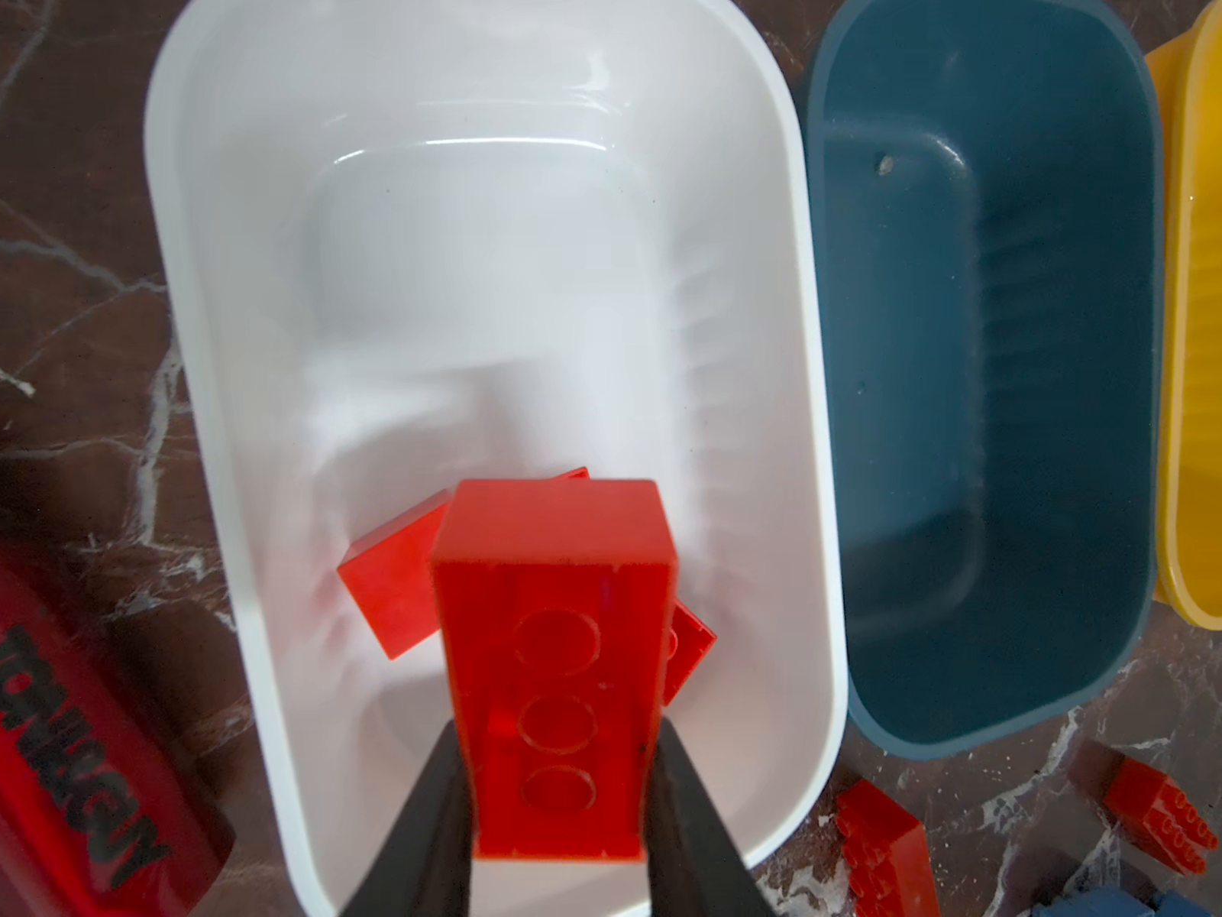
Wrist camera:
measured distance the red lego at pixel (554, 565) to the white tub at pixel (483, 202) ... 15.6 centimeters
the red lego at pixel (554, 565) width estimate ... 3.0 centimeters
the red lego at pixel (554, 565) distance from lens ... 6.5 centimeters
